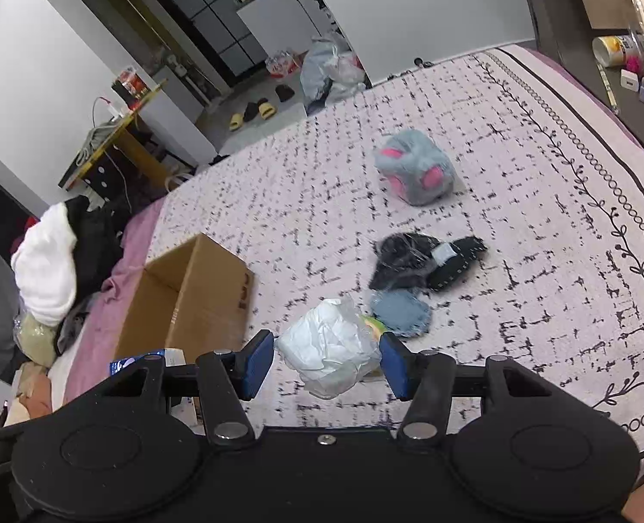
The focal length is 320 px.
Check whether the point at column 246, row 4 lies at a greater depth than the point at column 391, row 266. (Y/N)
Y
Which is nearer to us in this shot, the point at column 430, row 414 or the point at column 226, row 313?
the point at column 430, row 414
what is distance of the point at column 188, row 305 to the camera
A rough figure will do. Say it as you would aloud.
thirty centimetres
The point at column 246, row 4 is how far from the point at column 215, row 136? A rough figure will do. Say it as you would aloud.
one hundred fourteen centimetres
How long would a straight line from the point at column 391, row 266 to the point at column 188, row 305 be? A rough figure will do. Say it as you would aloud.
twenty centimetres
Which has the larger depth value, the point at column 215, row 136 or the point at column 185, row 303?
the point at column 215, row 136
